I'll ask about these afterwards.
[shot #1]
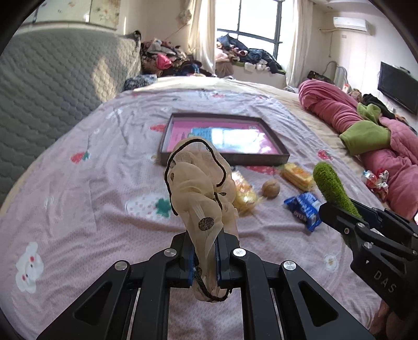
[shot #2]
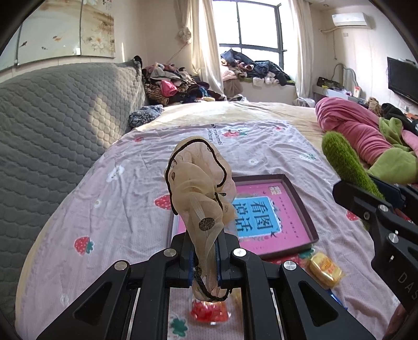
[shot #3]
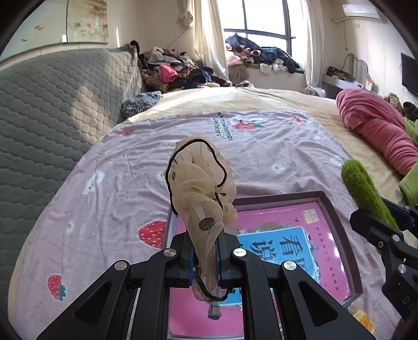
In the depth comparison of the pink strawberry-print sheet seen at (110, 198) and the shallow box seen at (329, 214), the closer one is the shallow box.
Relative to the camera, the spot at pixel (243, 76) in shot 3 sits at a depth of 206 cm.
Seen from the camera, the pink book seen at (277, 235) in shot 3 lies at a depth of 24 cm.
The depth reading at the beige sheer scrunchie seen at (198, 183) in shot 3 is 10 cm.
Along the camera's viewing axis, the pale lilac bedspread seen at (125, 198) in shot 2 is 43 cm out.
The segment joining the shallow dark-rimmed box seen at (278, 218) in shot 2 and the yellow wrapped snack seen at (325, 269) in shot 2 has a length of 17 cm.
